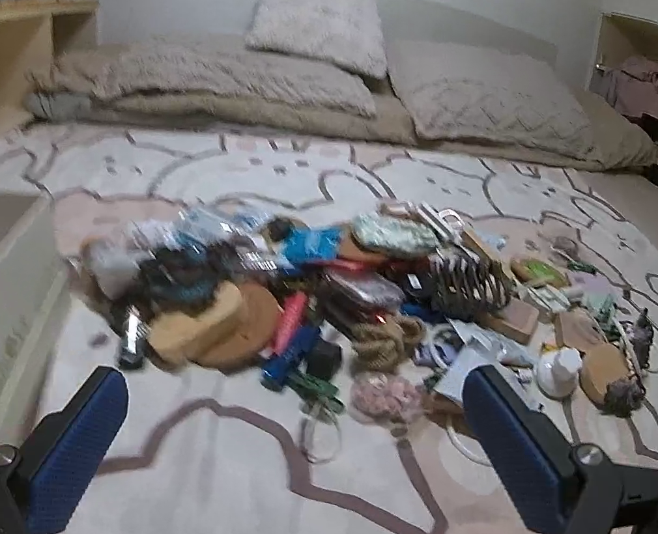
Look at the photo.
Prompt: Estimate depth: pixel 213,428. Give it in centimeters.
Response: 27.2 cm

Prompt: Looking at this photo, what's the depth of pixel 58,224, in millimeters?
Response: 446 mm

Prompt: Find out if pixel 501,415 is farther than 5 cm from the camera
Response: Yep

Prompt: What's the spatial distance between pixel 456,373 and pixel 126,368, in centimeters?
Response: 27.8 cm

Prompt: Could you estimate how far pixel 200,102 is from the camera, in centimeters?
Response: 79.8 cm

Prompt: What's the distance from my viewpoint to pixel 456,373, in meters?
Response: 0.321 m

